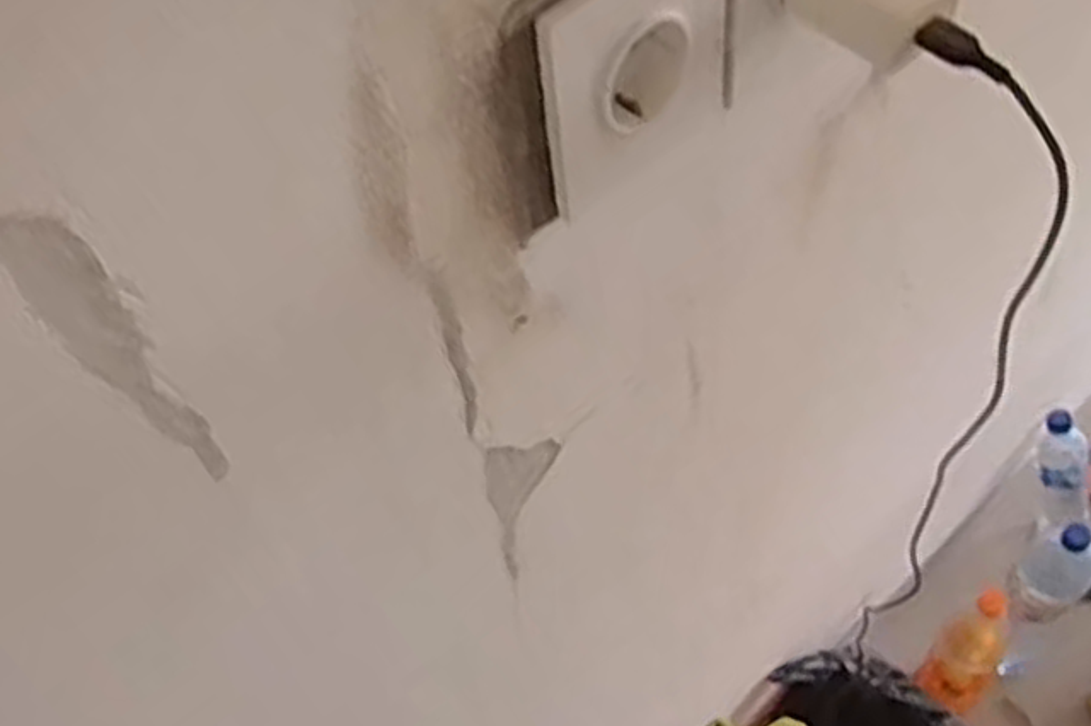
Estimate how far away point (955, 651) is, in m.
1.281
